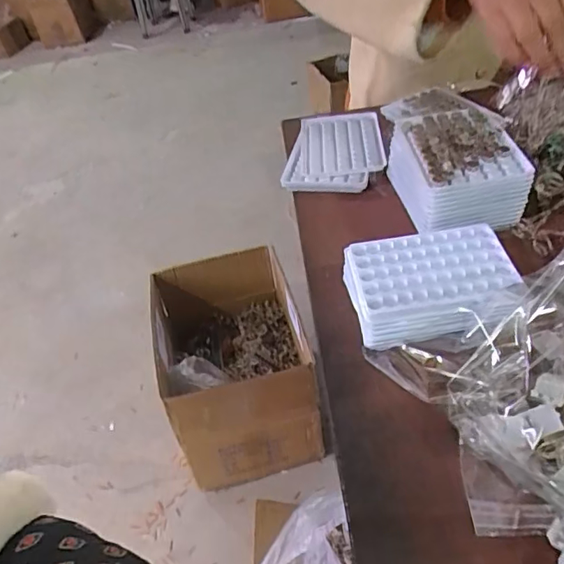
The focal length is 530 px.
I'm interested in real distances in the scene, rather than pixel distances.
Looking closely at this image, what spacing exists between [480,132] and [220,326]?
2.911 feet

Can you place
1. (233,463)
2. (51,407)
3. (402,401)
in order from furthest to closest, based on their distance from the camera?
(51,407) > (233,463) > (402,401)

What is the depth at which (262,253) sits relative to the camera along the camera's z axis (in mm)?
1246

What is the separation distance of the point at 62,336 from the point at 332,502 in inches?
43.30

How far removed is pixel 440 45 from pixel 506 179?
180 millimetres

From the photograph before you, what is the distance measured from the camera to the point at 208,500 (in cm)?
111.2

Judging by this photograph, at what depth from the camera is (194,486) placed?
1124mm

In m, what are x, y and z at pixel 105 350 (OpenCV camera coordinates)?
(-0.476, 0.186, 1.443)

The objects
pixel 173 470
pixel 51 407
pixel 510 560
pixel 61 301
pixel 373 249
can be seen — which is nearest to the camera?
pixel 510 560

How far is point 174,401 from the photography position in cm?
91.5

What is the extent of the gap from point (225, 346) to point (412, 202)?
0.807 meters

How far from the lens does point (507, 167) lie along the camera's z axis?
0.465 meters

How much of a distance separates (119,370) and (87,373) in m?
0.122

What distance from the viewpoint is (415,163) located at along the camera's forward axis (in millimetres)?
515

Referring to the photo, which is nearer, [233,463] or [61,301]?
[233,463]

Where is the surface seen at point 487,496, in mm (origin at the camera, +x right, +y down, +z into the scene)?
(110, 114, 278)

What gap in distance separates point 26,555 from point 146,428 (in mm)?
993

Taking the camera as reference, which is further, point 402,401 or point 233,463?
point 233,463

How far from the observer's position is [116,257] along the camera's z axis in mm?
1729

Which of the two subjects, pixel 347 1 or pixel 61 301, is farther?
pixel 61 301

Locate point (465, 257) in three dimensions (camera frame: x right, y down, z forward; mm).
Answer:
(148, -19, 426)

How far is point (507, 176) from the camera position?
461mm

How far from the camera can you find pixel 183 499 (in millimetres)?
1124
